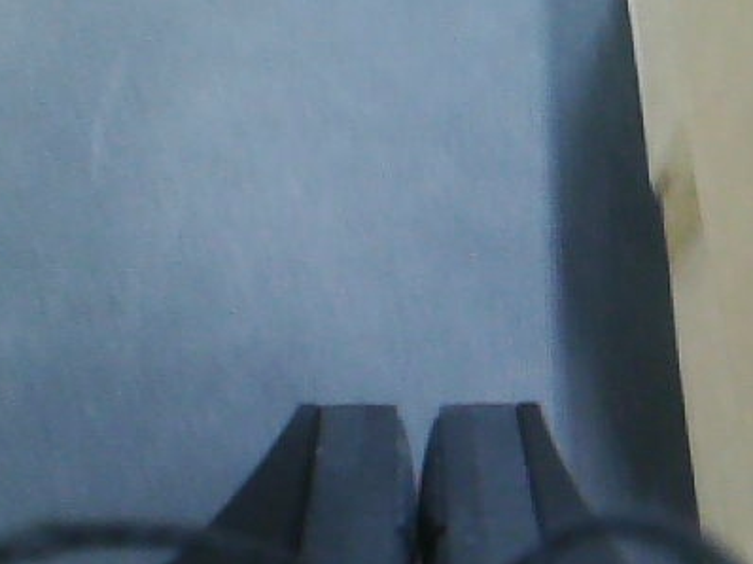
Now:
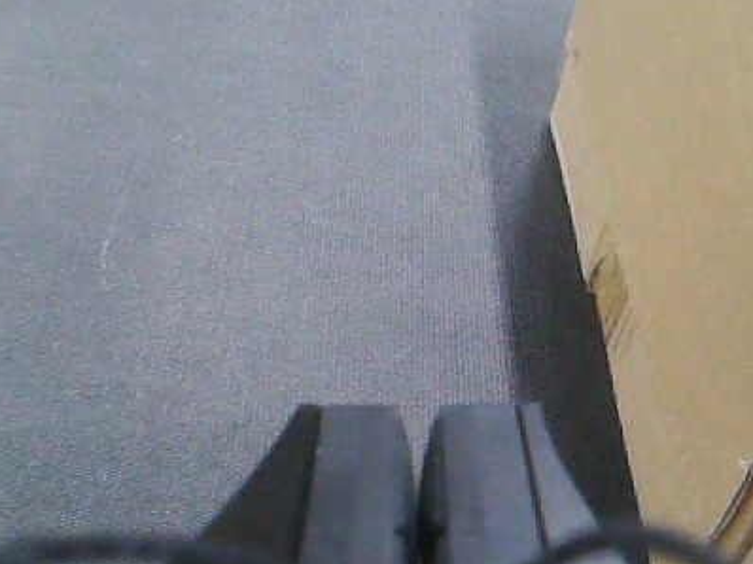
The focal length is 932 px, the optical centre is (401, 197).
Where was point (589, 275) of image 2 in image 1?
[657, 184]
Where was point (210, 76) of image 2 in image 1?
out of view
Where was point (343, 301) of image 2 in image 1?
[367, 203]
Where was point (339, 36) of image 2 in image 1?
out of view
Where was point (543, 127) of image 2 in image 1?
out of view
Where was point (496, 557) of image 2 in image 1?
moved
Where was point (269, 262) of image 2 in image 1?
[285, 152]
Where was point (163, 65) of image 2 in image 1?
out of view
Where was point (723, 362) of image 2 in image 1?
out of view
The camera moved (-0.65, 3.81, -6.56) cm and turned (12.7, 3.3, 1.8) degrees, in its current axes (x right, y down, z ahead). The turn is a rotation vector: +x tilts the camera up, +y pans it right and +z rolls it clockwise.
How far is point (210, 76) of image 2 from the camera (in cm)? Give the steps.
In image 1: out of view, so can't triangulate
Depth ≈ 56.0 cm
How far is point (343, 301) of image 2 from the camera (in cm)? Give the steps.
In image 1: (367, 203)
Lens distortion: small
Without the rotation = (367, 203) rotated by (-12.7, -3.3, -1.8) degrees = (315, 416)
Disparity in y = 416 - 301 = 115 px
Pixels from centre = 416 - 197 = 219 px
Depth = (focal length * move down - pixels from centre * move ahead) / disparity = (932 * 3.81 - 219 * (-6.56)) / 115 = (3550.92 - (-1436.64)) / 115 = 4987.56 / 115 = 43.4 cm
